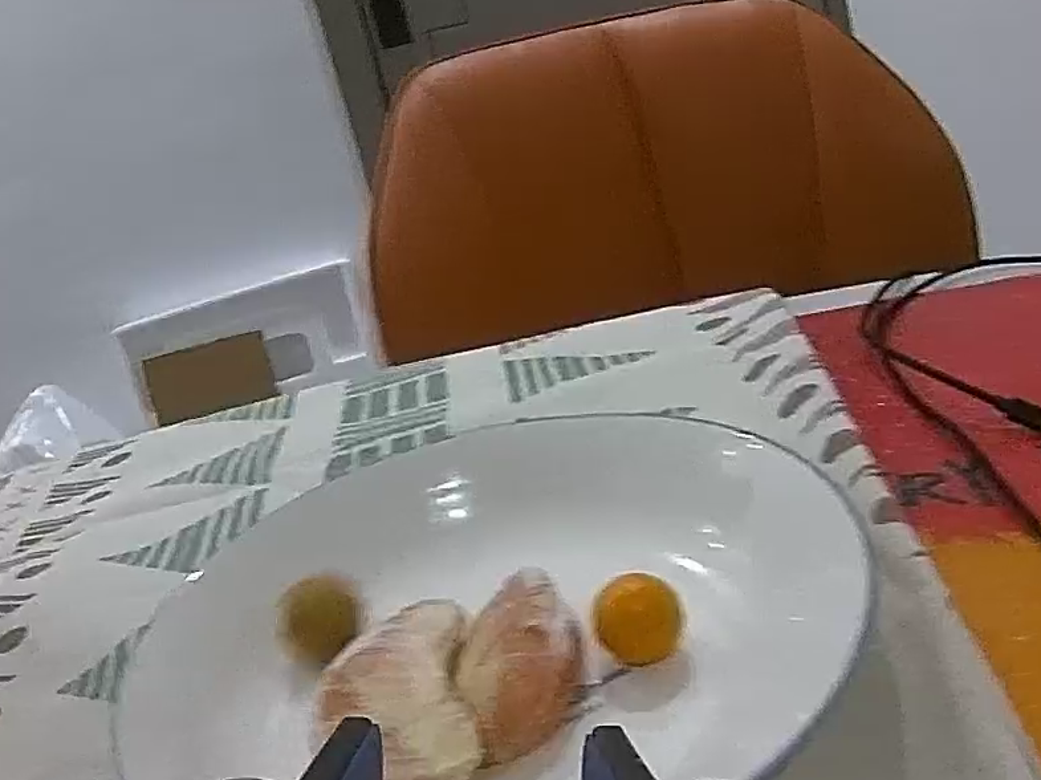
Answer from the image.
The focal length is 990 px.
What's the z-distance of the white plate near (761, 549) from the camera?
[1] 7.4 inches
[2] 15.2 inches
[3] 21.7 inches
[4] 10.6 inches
[4] 10.6 inches
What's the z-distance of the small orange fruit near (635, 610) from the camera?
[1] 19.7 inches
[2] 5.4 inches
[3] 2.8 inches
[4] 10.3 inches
[4] 10.3 inches
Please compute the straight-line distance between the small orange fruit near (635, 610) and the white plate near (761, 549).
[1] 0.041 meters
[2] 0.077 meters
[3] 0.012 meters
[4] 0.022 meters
[1] 0.041 meters
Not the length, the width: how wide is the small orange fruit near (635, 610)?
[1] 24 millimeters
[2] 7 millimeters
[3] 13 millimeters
[1] 24 millimeters
